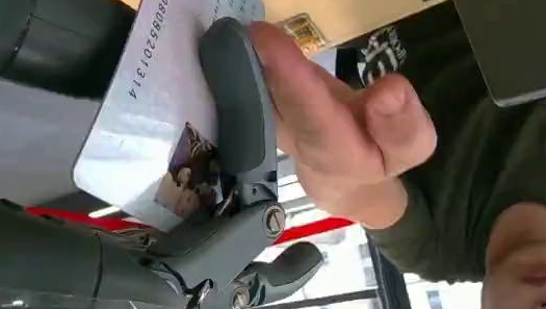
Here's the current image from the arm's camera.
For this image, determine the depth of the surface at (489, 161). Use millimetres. Close to 675 mm.
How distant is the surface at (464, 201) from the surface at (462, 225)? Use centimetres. It comes to 3.5 cm.
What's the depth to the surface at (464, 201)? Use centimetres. Maybe 67.7 cm.
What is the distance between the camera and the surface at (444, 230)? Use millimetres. Somewhere near 681 mm.
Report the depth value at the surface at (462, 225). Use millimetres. 677 mm from the camera.
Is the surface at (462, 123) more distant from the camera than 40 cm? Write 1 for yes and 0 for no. 1
